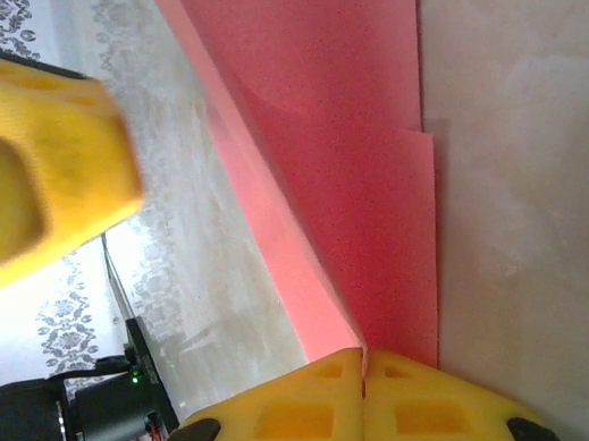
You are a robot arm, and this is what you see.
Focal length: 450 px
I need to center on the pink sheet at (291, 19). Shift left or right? It's left for the pink sheet at (291, 19).
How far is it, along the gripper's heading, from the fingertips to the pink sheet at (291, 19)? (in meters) Roughly 0.037 meters ahead of the tips.
